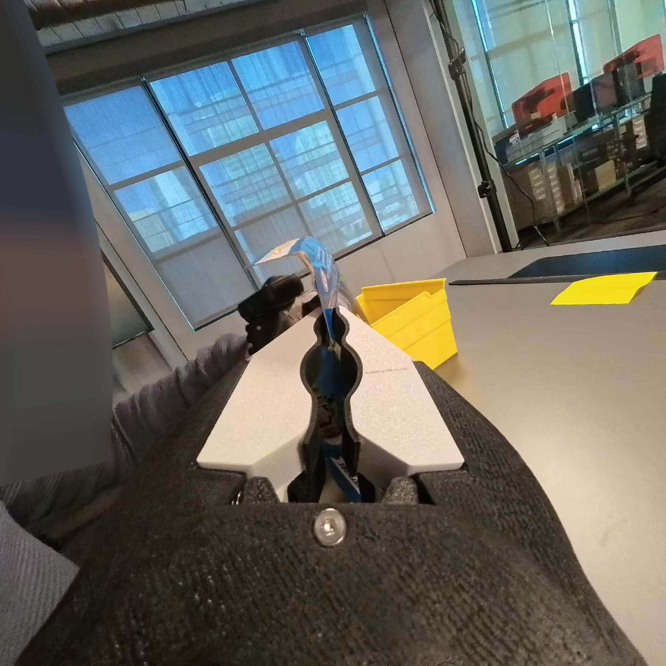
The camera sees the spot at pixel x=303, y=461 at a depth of 73 mm.
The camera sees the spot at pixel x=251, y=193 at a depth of 2739 mm.
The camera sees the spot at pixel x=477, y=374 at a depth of 317 mm.
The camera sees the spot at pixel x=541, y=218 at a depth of 3117 mm.
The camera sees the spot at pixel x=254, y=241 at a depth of 2795 mm.
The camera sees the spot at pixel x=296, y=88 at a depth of 2750 mm.
